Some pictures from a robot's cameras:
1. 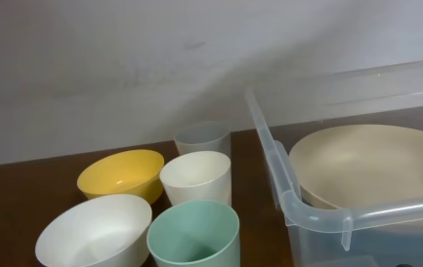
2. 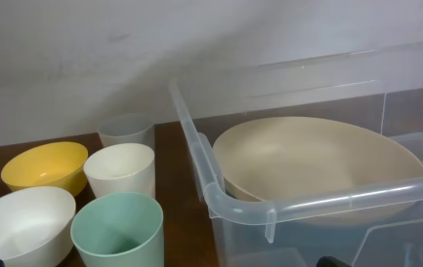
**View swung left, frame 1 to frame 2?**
no

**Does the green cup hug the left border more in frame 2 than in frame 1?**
yes

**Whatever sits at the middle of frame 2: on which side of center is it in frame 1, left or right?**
right

